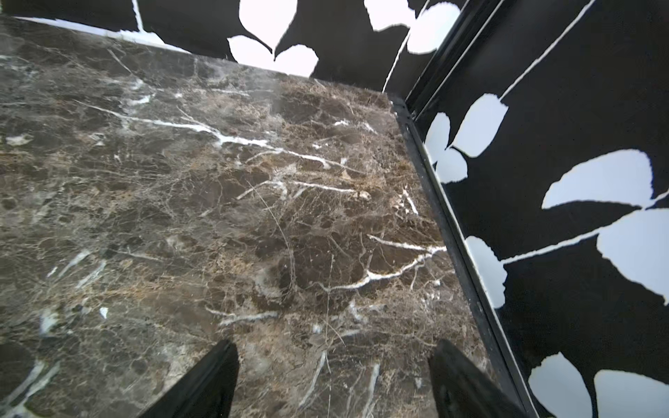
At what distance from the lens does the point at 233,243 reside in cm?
23.4

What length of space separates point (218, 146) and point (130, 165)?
0.086 m

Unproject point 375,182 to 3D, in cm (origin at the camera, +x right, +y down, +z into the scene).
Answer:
(6.4, -4.2, 33.6)

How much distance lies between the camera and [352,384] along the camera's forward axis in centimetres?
21.1

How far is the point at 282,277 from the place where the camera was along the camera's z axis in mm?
235

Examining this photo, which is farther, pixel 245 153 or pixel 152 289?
pixel 245 153

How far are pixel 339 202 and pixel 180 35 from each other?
309mm

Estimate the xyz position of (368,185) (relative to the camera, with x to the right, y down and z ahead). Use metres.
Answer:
(0.054, -0.037, 0.330)

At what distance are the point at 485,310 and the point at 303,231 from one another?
25.1 cm

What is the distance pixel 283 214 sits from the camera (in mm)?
267

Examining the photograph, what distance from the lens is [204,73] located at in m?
0.329

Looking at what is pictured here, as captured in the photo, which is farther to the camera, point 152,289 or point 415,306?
point 415,306

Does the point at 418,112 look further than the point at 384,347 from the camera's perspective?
Yes

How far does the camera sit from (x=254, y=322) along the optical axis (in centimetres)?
20.9

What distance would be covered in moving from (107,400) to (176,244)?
0.109 meters

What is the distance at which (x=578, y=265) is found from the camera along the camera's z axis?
0.271m

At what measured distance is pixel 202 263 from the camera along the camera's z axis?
0.217 m
